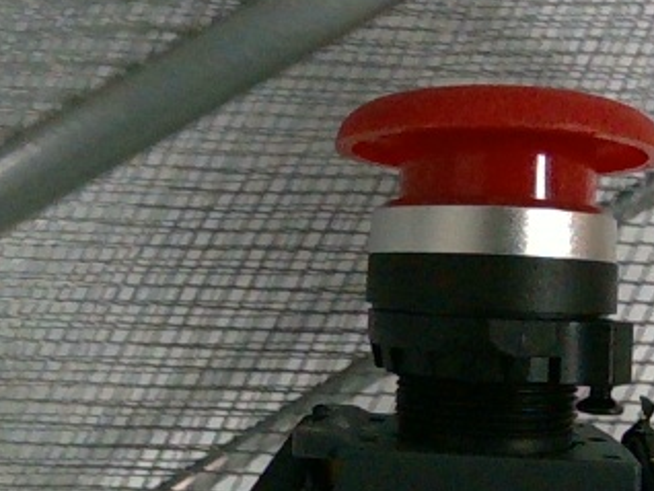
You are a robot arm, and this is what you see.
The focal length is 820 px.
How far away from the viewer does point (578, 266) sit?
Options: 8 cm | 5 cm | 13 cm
8 cm

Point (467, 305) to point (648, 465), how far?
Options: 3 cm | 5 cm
3 cm

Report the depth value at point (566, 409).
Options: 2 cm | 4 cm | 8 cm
8 cm

